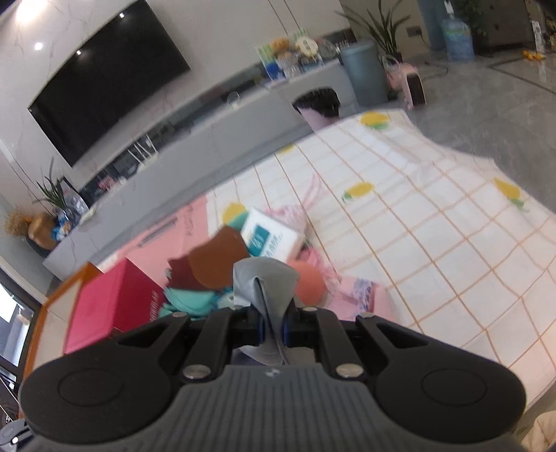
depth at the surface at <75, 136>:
1.39 m
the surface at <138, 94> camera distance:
1.37 m
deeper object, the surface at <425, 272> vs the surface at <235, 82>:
The surface at <235, 82>
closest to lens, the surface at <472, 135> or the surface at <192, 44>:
The surface at <472, 135>
